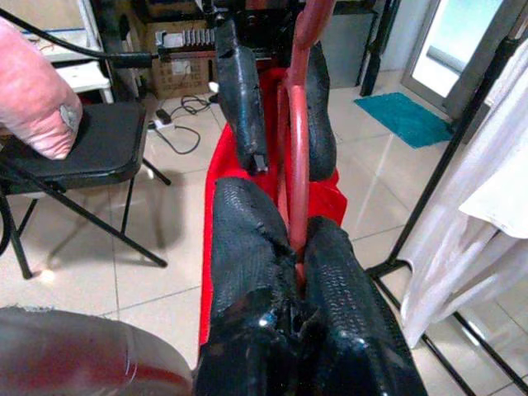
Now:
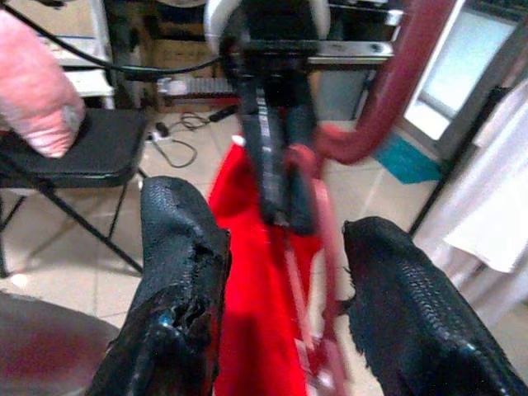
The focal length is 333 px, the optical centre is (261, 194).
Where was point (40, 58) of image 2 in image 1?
[30, 59]
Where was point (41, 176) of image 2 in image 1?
[48, 180]
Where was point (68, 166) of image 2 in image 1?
[73, 166]
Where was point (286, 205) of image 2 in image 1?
moved
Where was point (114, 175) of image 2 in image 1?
[119, 170]
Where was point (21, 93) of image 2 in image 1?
[15, 98]
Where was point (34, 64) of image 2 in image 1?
[25, 67]
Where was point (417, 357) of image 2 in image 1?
on the gripper
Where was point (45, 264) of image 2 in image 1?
[66, 262]
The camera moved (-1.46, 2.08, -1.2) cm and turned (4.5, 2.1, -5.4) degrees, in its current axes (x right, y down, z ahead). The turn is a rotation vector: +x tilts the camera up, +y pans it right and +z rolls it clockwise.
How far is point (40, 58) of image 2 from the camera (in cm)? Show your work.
Same point in image 1: (30, 59)
Lens distortion: small
Corrected for the turn = (30, 59) rotated by (-4.5, -2.1, 5.4) degrees = (32, 64)
Shift in x = 32 - 40 = -8 px, too small to triangulate
Estimated depth: about 84.5 cm
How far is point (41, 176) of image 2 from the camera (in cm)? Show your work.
Same point in image 1: (48, 180)
Lens distortion: small
Corrected for the turn = (48, 180) rotated by (-4.5, -2.1, 5.4) degrees = (32, 185)
Shift in x = 32 - 41 = -9 px, too small to triangulate
Estimated depth: about 84.5 cm
